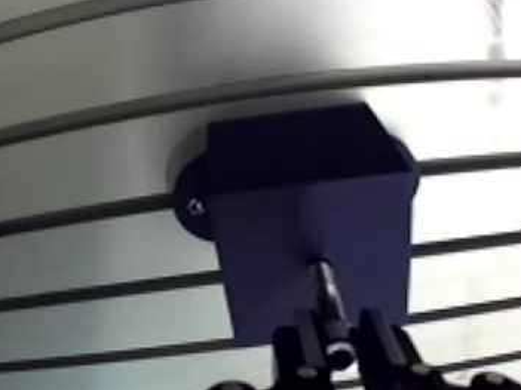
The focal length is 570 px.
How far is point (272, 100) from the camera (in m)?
0.249
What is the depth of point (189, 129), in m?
0.256
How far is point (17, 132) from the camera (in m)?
0.259
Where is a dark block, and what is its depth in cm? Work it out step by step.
Location: (312, 169)
Opposite edges: (214, 237), (411, 207)
Apparent size = √((411 - 214)² + (237 - 207)²) = 199 px
Real size ≈ 7.3 cm
Distance from the camera = focal length · real size / apparent size = 570 · 7.3 / 199 = 20.9 cm
